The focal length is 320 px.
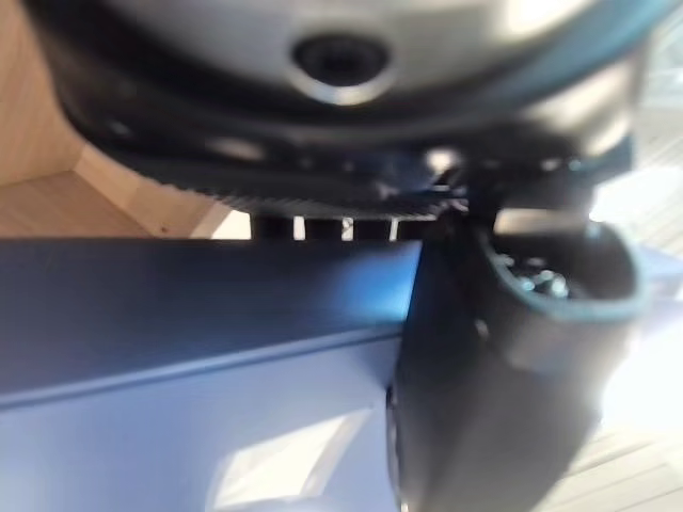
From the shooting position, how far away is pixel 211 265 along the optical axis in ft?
0.245

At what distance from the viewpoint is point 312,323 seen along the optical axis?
70 mm

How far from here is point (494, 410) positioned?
1.99 inches

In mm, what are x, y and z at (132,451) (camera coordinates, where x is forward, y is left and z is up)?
(57, 40, -32)

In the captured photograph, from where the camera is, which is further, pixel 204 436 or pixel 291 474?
pixel 291 474

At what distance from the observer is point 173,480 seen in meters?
0.075

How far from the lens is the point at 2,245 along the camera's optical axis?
77 mm

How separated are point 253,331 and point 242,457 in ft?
0.144

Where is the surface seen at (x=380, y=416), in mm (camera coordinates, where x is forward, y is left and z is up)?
(96, -8, -43)

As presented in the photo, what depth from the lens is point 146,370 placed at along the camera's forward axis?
54 mm

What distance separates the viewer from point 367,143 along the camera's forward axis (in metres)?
0.045

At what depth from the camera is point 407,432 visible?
0.240 feet

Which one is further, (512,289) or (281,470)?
(281,470)

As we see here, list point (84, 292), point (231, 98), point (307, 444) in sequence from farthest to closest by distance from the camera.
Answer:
point (307, 444), point (84, 292), point (231, 98)

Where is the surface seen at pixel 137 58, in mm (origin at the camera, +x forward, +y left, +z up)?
(38, 26, 26)

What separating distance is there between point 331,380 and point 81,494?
55mm

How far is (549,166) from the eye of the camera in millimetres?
47

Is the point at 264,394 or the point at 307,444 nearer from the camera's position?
the point at 264,394

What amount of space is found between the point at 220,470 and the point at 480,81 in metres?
0.102

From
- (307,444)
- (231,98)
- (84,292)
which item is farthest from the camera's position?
(307,444)

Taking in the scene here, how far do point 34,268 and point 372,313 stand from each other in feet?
0.244

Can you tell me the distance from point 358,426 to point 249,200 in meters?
0.073

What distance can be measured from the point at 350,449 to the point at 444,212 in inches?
3.24
